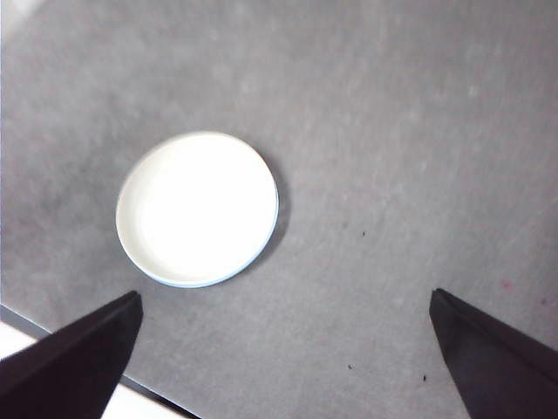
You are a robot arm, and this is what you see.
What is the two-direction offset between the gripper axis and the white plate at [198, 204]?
Left by 11.4 cm, down by 10.8 cm
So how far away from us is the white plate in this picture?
51.0 cm
